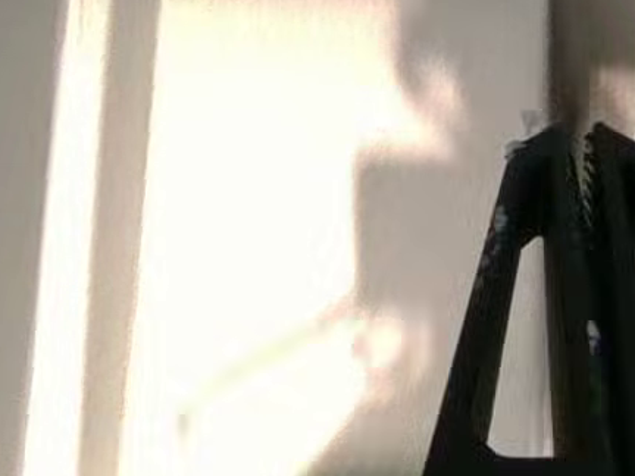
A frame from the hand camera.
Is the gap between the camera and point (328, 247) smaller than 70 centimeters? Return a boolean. True
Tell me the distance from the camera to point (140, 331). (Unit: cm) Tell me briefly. 31.2 centimeters or so.
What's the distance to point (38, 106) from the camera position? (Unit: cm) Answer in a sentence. The camera is 31.5 centimeters from point (38, 106).
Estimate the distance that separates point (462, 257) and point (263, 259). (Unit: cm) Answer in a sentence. They're about 6.3 centimeters apart.
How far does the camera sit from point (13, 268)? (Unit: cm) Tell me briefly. Estimated at 30.5 centimeters.
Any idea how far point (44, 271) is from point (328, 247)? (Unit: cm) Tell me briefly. About 8.6 centimeters.
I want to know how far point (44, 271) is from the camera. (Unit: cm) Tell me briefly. Around 31.5 centimeters.
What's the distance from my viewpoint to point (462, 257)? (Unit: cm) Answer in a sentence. I'd say 31.1 centimeters.
